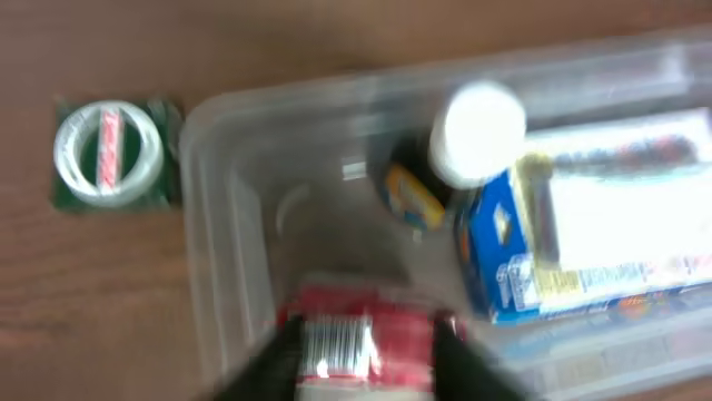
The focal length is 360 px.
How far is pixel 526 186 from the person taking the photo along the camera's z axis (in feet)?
0.689

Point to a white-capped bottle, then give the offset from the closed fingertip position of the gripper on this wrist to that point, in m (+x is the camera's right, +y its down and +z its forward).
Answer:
(478, 131), offset (0.042, -0.058, 0.030)

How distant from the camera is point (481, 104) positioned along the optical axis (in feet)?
0.416

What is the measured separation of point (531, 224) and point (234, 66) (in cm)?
21.7

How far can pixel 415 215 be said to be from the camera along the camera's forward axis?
0.617 feet

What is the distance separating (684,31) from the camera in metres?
0.280

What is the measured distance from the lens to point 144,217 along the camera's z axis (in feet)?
0.733

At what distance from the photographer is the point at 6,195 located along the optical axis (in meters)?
0.220

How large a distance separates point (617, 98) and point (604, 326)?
14.4 cm

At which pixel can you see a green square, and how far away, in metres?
[108,150], 0.202 metres

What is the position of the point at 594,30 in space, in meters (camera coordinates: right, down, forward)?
(0.181, -0.131, 0.274)

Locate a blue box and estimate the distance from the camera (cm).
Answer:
(521, 285), 19.9 cm

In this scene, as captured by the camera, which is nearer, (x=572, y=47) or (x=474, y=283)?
(x=474, y=283)

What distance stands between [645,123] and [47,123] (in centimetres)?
38.3

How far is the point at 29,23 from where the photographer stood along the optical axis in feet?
0.798

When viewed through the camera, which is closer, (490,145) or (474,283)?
(490,145)

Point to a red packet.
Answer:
[362,341]

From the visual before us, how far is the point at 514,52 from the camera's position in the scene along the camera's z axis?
265mm

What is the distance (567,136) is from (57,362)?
32.9cm

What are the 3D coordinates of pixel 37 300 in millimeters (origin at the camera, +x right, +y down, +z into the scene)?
(-189, 58, 210)

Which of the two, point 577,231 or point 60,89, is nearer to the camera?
point 577,231
